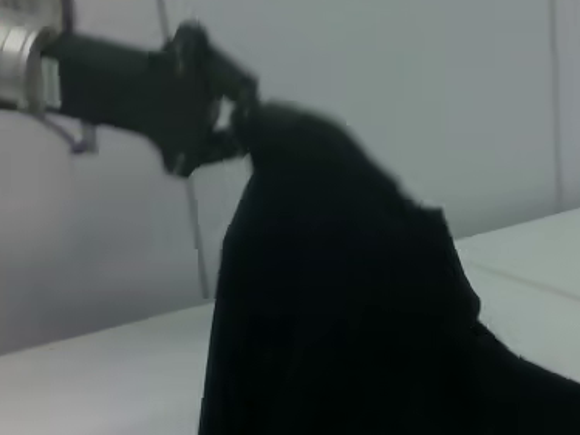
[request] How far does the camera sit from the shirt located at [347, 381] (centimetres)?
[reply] 54.2
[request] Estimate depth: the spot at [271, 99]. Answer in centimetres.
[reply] 87.5
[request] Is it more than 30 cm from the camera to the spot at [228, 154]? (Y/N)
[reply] Y.
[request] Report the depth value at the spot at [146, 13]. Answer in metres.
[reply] 0.828
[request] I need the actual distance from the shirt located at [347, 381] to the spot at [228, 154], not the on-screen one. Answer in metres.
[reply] 0.154
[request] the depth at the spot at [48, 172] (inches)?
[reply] 32.7
